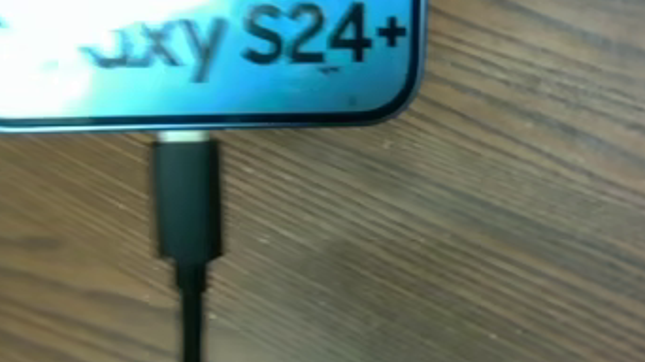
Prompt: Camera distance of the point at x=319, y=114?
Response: The scene depth at the point at x=319, y=114 is 9.6cm.

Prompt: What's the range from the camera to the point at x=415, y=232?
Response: Along the camera's viewing axis, the point at x=415, y=232 is 23.6cm out.

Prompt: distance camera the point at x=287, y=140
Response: The camera sees the point at x=287, y=140 at a depth of 24.6cm.

